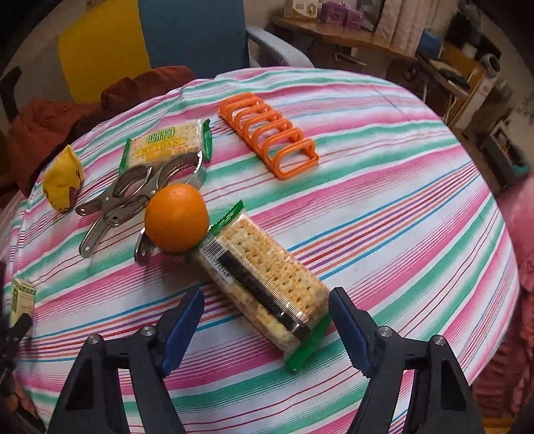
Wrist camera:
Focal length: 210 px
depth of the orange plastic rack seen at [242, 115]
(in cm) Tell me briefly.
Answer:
Roughly 19.5 centimetres from the viewpoint.
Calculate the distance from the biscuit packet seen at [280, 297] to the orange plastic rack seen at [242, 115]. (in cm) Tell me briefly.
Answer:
Roughly 18.6 centimetres in a straight line.
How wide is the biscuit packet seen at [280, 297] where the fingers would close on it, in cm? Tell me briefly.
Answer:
Looks like 4.8 centimetres.
